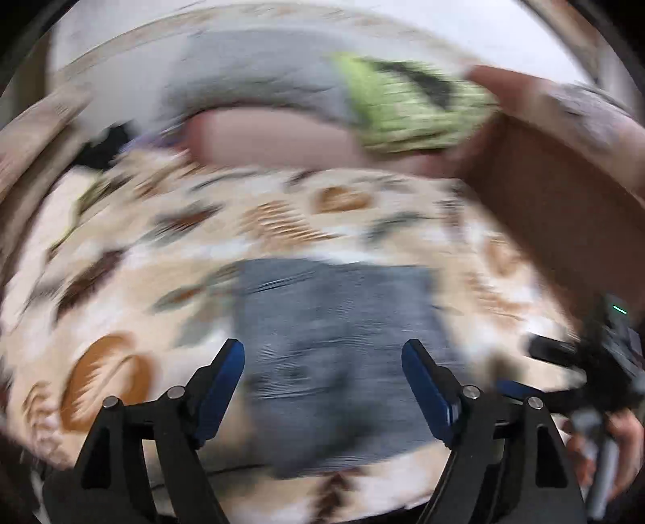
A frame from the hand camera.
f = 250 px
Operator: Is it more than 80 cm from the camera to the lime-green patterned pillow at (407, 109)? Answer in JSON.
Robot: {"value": false}
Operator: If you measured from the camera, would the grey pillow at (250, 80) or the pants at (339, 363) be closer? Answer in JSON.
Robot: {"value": "pants"}
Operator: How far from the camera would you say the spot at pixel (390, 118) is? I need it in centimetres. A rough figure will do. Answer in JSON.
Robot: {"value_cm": 51}
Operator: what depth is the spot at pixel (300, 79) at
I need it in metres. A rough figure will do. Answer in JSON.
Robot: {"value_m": 0.48}
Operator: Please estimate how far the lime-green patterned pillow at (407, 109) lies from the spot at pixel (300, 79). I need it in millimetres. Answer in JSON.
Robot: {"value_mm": 282}
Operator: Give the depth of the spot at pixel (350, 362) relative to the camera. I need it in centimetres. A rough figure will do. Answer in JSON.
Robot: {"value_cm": 23}
